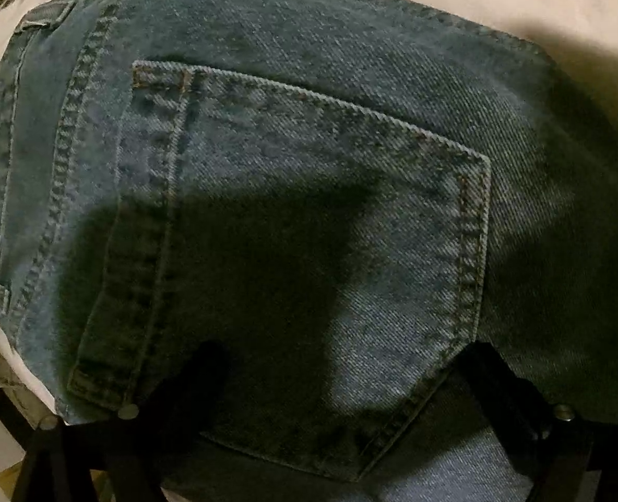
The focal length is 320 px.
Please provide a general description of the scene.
A blue denim garment with a stitched pocket fills most of the view, resting on a pale surface. Two dark gripper fingers reach in from the bottom of the image, and shadows fall across the fabric.

how far away is the back pocket near (300, 234) from the camera in this shot
A rough figure will do. Reply in plain English.
About 0.10 m from the camera.

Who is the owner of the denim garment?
The photo cannot show that.

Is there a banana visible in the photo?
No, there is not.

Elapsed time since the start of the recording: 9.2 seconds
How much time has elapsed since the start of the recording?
9.2 seconds

